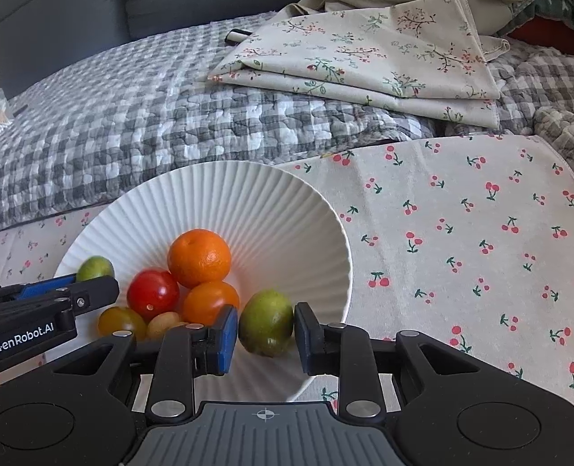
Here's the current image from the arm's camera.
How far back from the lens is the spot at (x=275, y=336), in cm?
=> 12.5 centimeters
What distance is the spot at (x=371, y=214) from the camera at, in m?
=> 0.255 meters
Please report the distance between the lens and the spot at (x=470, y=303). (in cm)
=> 19.3 centimeters
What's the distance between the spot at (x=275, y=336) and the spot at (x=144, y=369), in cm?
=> 5.5 centimeters
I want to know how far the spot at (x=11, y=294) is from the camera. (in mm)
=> 154 millimeters
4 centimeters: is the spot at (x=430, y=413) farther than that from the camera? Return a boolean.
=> true
